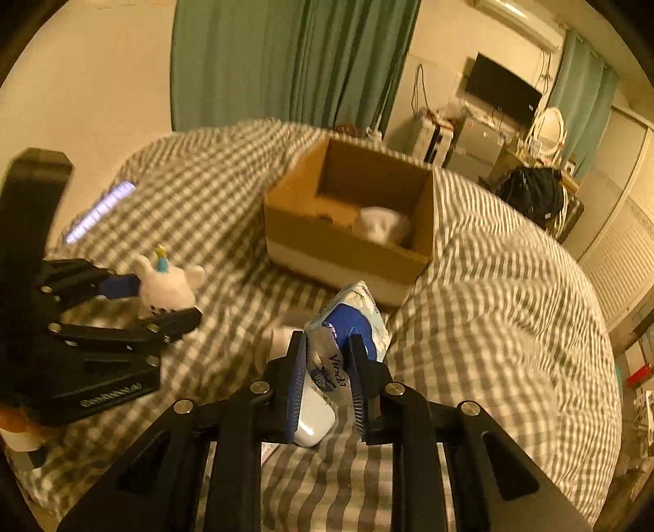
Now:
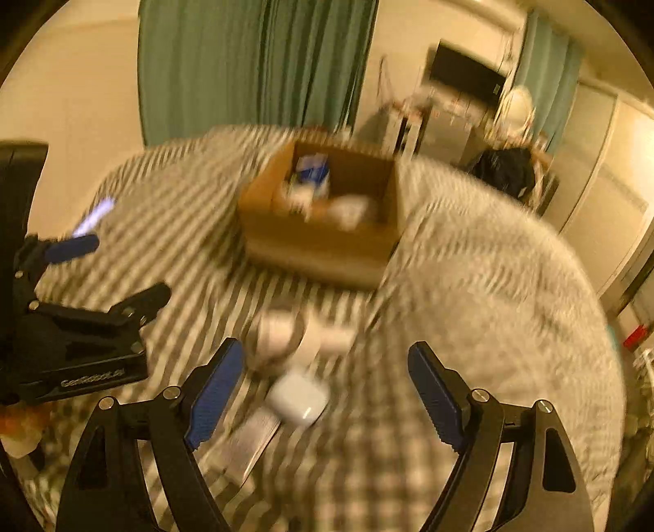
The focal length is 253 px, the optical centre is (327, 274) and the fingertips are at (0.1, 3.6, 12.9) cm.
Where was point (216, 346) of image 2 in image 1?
[224, 351]
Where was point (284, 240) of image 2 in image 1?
[308, 247]
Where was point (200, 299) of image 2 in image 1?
[212, 301]
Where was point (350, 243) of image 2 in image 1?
[376, 256]
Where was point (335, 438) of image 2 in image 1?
[337, 466]
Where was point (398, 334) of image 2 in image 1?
[415, 362]
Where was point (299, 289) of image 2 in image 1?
[318, 300]
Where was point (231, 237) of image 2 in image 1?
[252, 237]
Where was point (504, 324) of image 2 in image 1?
[522, 359]
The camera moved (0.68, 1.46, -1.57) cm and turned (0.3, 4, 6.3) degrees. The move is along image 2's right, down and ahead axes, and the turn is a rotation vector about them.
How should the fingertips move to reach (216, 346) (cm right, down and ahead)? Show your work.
Same point in image 1: (224, 351)
Lens distortion: noticeable, but triangulation still works here
With the camera's turn undone = (224, 351) rotated by (-0.3, -4, -6.3) degrees = (212, 367)
Disparity in y = 367 - 346 = 21 px
Pixels from centre = 367 - 274 = 93 px
Depth = (focal length * move down - pixels from centre * move ahead) / disparity = (253 * 1.46 - 93 * (-1.57)) / 21 = (369.38 - (-146.01)) / 21 = 515.39 / 21 = 24.5 cm
Right of the camera: about -11.9 cm
Down from the camera: about 7.7 cm
From the fingertips = (right, down, depth) - fingertips = (-11.9, 7.7, 24.5) - (0.1, 3.6, 12.9) = (-12.0, 4.1, 11.6) cm
Between the fingers? no
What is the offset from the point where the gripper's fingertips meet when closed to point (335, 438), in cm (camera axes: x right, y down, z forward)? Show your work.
Same point in image 1: (337, 466)
Lens distortion: too large to triangulate
Estimated depth: about 15.5 cm
Right of the camera: about 0.6 cm
Down from the camera: about 11.8 cm
From the fingertips = (right, down, depth) - fingertips = (0.6, 11.8, 15.5) - (0.1, 3.6, 12.9) = (0.5, 8.2, 2.6) cm
Between the fingers? no
